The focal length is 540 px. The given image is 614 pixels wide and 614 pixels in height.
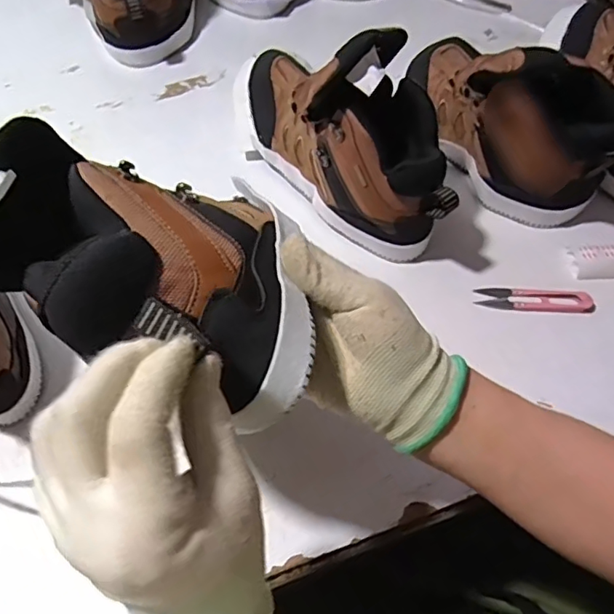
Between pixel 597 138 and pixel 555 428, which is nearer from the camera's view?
pixel 555 428

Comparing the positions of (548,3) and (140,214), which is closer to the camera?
(140,214)

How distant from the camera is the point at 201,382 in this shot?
21.2 centimetres

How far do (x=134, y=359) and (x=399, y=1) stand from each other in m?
0.776

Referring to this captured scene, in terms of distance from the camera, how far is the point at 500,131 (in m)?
0.524

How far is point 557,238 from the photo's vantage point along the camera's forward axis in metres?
0.538

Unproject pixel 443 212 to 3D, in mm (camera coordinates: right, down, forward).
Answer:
(114, -79, 454)

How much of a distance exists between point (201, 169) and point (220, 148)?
37 mm

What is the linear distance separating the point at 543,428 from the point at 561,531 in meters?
0.065

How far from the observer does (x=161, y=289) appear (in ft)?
0.764

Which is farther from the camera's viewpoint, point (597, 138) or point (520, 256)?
point (520, 256)

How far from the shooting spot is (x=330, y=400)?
301mm

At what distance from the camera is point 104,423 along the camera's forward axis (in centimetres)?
18.5

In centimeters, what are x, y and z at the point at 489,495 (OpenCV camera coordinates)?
(10.7, 11.1, 31.9)

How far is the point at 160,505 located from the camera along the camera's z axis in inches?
6.98

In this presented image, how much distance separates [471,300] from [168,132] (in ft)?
1.322

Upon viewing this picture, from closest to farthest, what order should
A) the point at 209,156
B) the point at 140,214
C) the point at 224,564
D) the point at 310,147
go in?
the point at 224,564 < the point at 140,214 < the point at 310,147 < the point at 209,156

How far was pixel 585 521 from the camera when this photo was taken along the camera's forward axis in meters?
0.312

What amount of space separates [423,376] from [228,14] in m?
0.684

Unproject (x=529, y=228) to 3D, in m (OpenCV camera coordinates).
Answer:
(0.222, -0.078, 0.544)

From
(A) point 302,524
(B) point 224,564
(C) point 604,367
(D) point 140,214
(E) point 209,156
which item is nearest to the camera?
(B) point 224,564

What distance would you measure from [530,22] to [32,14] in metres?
0.694

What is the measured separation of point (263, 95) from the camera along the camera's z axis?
0.598m
